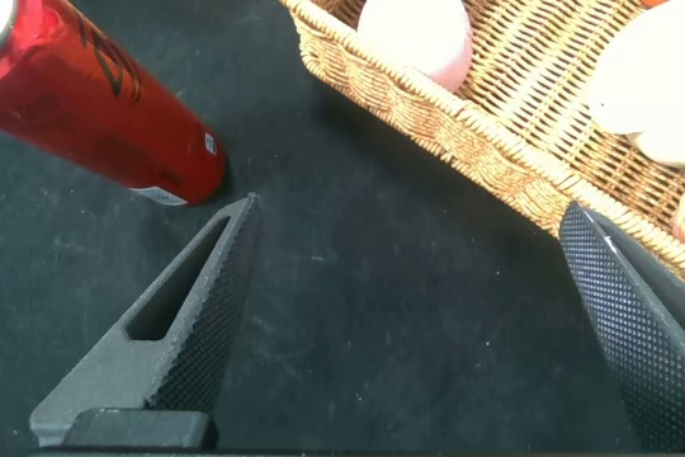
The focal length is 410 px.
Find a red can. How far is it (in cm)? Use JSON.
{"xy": [69, 94], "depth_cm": 14.6}
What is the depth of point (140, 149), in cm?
18.8
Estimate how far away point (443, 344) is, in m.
0.229
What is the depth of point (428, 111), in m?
0.211
